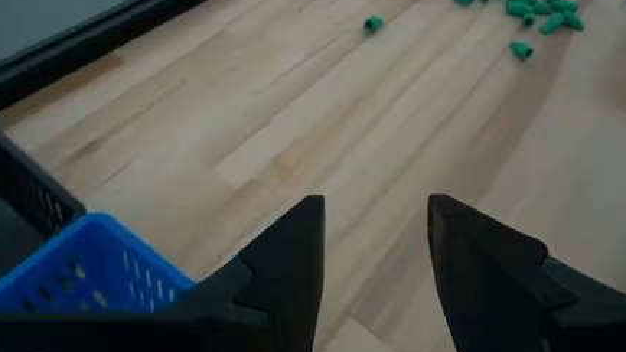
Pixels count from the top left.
What forward distance along the approach axis separates the fingertips from the blue basket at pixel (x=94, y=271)? Measure in m. Tell me briefly.
Answer: 0.077 m from the fingertips.
For alignment with the blue basket, would you move the gripper left or right? Tell me briefly.
Answer: Left.
In the wrist cam view, is the blue basket up or down from where the gripper points, and by how much? Measure in m. Tell me briefly.
Answer: About 0.071 m down.
